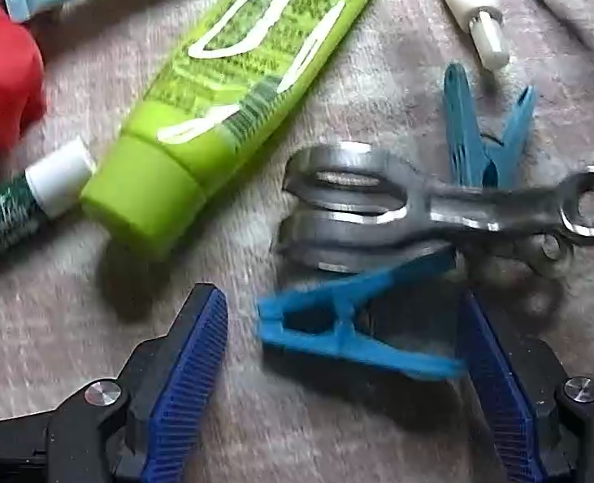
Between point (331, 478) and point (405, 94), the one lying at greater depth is point (405, 94).
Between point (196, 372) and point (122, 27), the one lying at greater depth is point (122, 27).
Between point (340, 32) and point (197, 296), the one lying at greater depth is point (340, 32).
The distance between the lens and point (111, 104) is 149 millimetres.
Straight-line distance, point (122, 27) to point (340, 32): 77 millimetres.
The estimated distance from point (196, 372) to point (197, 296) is 21 millimetres.
